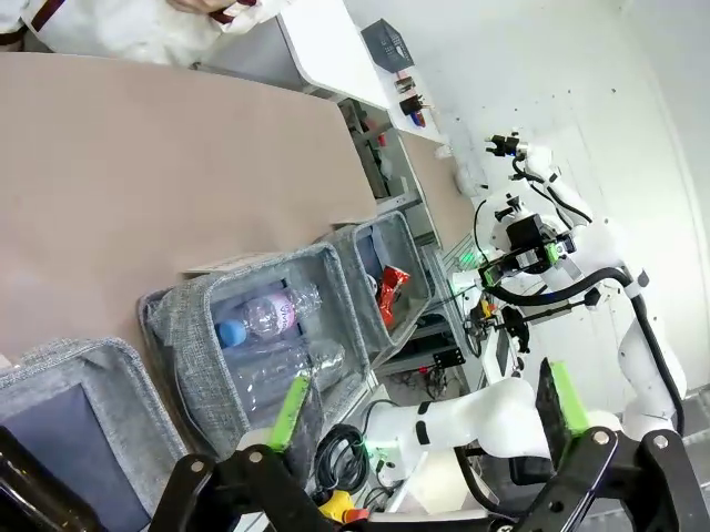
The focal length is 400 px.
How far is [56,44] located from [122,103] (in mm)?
170

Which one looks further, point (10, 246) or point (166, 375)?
point (166, 375)

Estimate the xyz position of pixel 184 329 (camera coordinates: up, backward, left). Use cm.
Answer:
(-5.4, -35.0, 15.9)

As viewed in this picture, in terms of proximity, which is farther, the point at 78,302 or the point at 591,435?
the point at 78,302

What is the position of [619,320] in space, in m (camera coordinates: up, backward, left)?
(-0.406, -2.823, -2.190)

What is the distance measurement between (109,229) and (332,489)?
0.64 meters

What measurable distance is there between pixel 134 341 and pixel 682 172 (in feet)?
11.51

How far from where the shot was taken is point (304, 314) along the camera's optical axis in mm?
603

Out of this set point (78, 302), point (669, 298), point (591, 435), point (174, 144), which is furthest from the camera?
point (669, 298)

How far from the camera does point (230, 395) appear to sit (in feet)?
1.13

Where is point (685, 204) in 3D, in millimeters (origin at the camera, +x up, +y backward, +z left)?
(531, -2371, -2593)

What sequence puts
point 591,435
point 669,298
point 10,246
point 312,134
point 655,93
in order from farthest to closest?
1. point 669,298
2. point 655,93
3. point 312,134
4. point 10,246
5. point 591,435

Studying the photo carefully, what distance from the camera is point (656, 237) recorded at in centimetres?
253.8

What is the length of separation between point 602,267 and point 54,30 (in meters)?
0.95

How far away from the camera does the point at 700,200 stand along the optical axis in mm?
2292

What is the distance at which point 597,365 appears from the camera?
117.42 inches

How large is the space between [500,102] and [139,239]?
10.167 ft

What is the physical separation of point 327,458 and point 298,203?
1.666 ft

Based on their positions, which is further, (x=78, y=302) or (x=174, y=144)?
(x=174, y=144)

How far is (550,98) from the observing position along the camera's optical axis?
2676mm

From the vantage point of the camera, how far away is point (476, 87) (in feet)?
9.49

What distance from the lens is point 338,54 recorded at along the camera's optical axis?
1.15 metres

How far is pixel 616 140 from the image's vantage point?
8.299ft
